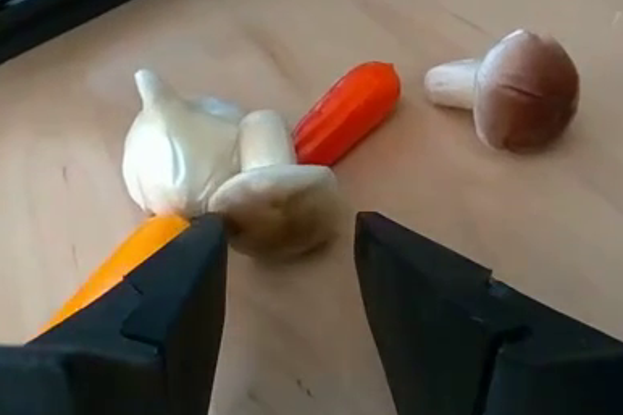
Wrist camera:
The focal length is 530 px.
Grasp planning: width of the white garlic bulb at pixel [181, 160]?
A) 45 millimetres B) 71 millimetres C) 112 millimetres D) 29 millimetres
D
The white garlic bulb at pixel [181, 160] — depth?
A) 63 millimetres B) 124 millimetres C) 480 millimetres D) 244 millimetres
B
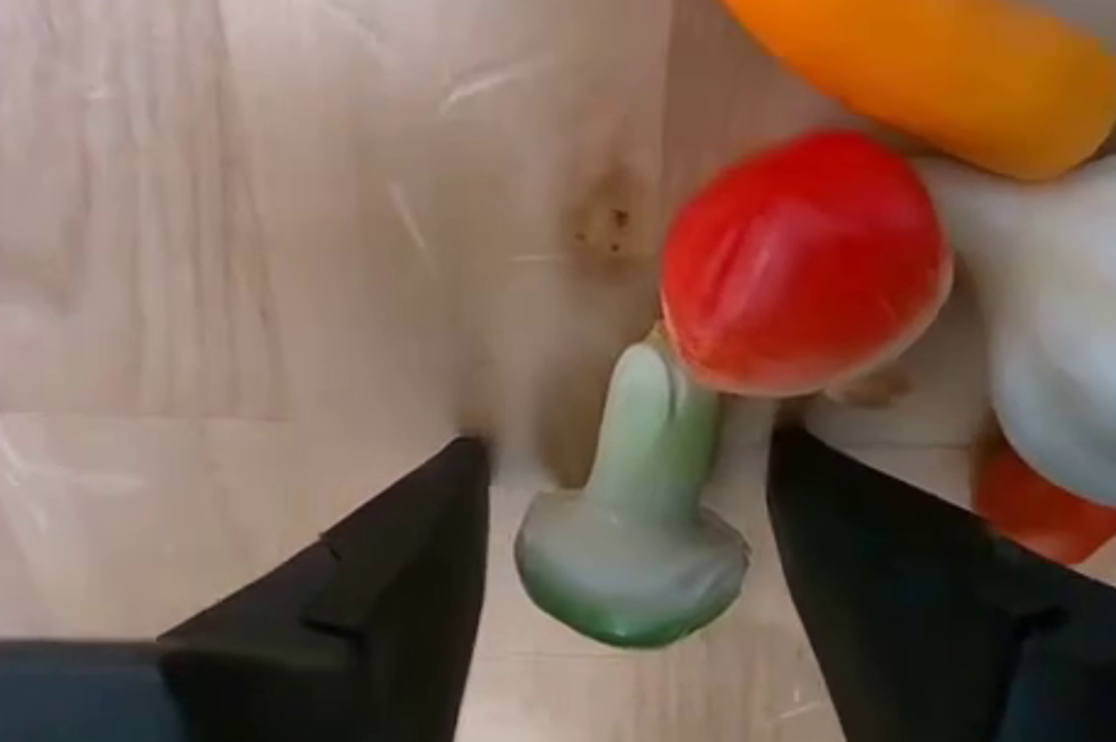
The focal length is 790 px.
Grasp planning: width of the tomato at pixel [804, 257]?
25 millimetres
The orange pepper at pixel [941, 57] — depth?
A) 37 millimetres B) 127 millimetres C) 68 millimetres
C
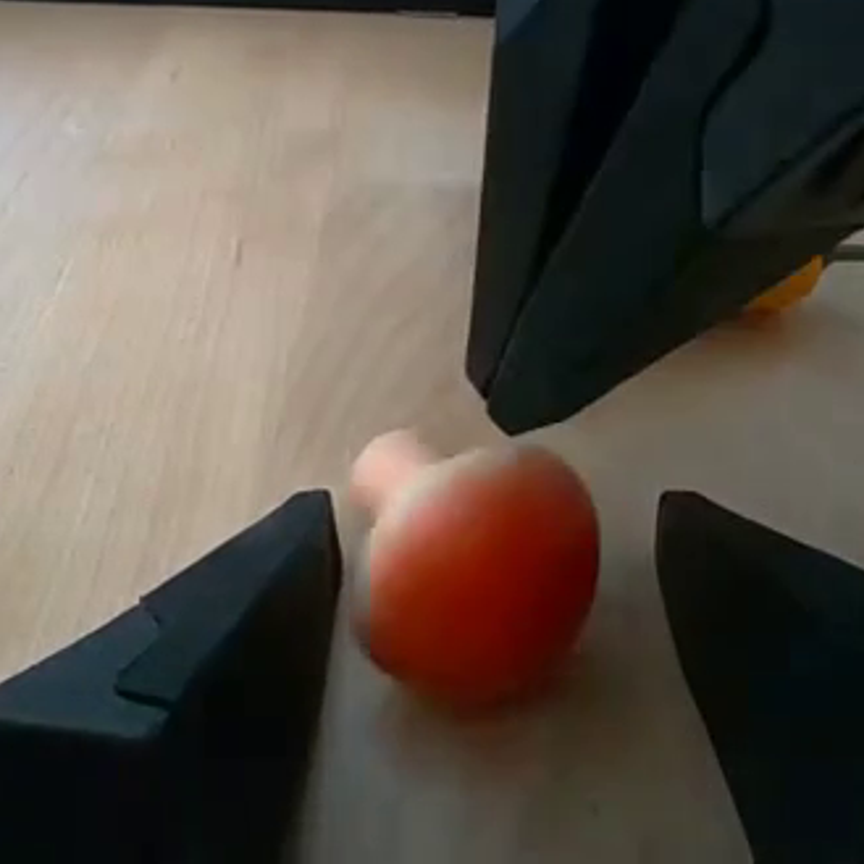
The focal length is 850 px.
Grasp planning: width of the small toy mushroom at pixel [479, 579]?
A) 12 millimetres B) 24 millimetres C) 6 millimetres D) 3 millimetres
B
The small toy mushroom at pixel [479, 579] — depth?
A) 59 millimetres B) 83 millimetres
B
